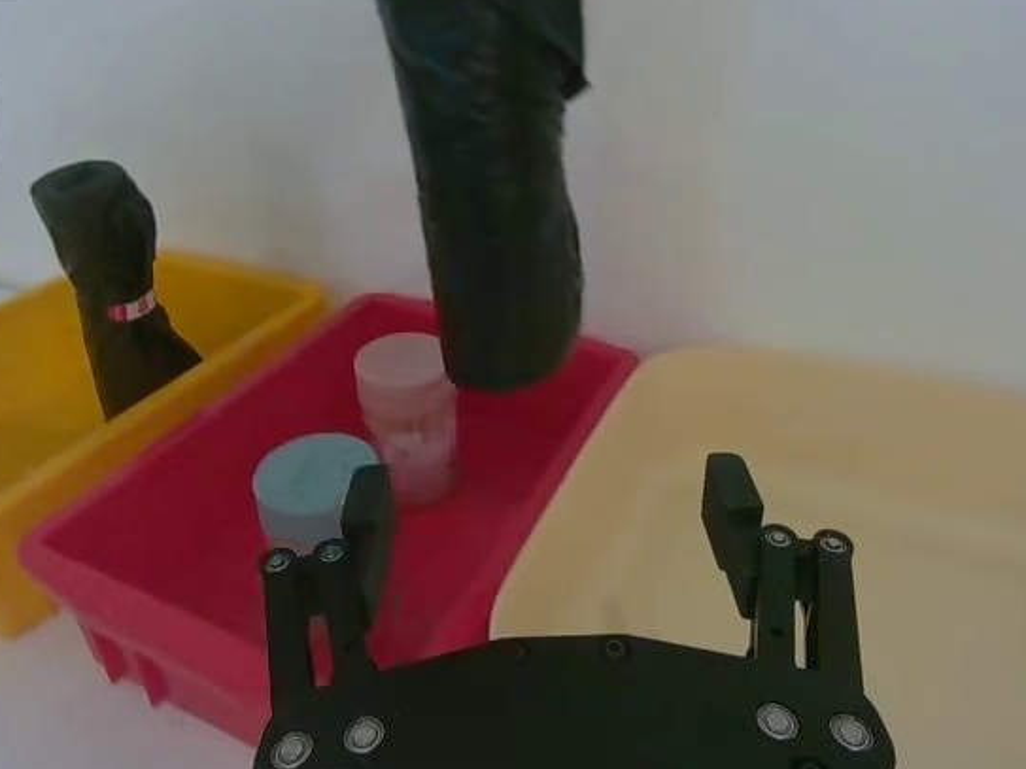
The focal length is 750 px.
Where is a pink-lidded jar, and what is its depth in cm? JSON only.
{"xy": [409, 397], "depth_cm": 35.4}
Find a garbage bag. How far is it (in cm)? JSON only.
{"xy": [484, 29], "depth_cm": 16.7}
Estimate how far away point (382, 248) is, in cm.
45.8
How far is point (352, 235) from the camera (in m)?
0.463
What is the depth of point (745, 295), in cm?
38.5
